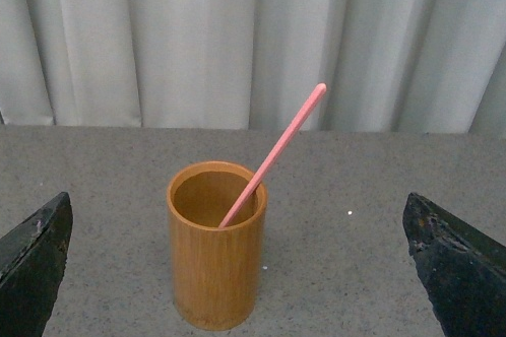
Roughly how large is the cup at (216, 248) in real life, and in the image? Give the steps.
Physical span ≈ 14.7 cm
Endpoints: (216, 161), (216, 329)
Span in the image = 329 − 161 = 168 px
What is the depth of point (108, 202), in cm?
49.9
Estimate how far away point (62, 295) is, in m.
0.389
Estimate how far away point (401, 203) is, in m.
0.495
